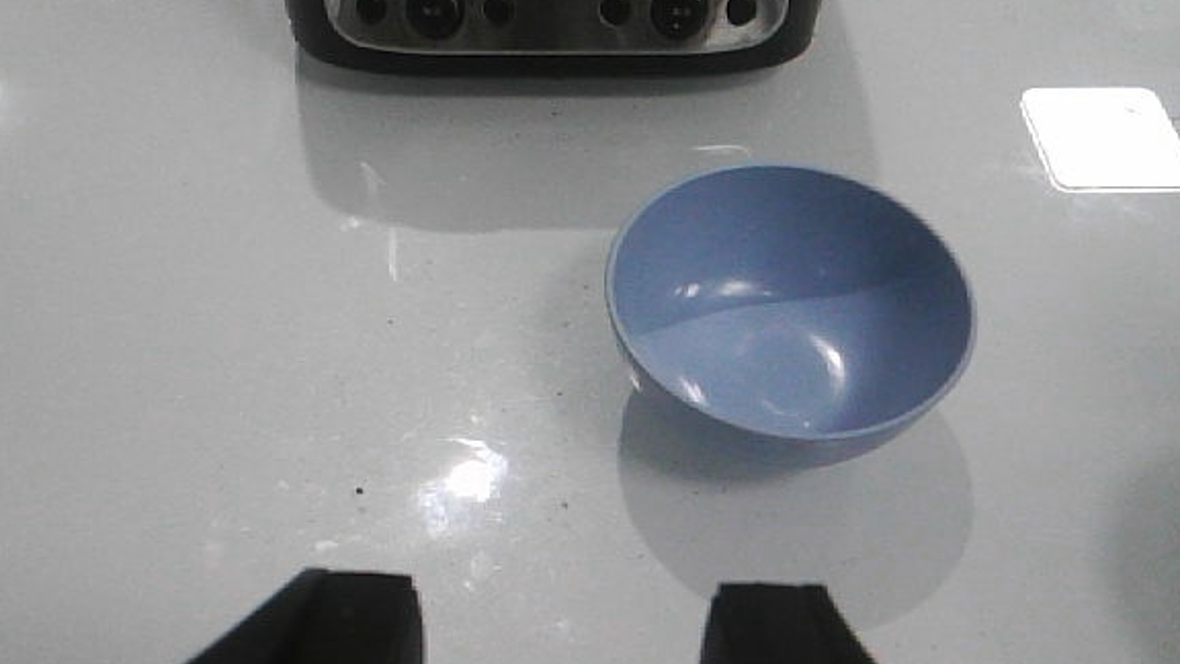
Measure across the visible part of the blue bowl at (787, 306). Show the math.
Real span ≈ 13.2 cm
Opposite edges: (621, 231), (958, 376)
Span in the image = √((958 − 621)² + (376 − 231)²) = 367 px
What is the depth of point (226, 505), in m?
0.37
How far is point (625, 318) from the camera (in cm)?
39.1
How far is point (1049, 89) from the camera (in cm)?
52.1
